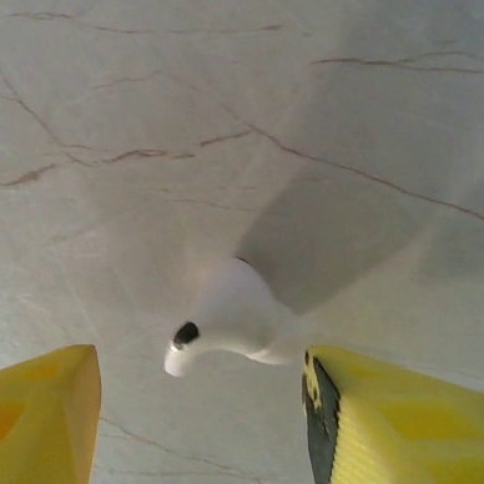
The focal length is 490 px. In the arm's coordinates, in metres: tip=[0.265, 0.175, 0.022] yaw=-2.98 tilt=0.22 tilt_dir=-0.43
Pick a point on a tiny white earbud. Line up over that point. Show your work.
Tiny white earbud: at (230, 322)
Spot straight below the gripper: (209, 336)
Gap right in the picture: about 0.005 m
Gap up in the picture: about 0.004 m
Picture right, in the arm's axes = (cos(yaw), sin(yaw)) = (cos(-2.98), sin(-2.98)) = (-0.987, -0.161)
Picture up, in the arm's axes = (-sin(yaw), cos(yaw)) = (0.161, -0.987)
Move = gap right * picture right + gap up * picture up = 0.005 * (-0.987, -0.161) + 0.004 * (0.161, -0.987) = (-0.004, -0.005) m
Goal = tip + move = (0.265, 0.175) + (-0.004, -0.005) = (0.261, 0.170) m
Length of the move = sqrt((-0.004)^2 + (-0.005)^2) = 0.006 m
Lined up to begin with (within 0.02 m)? 0.006 < 0.02, so yes
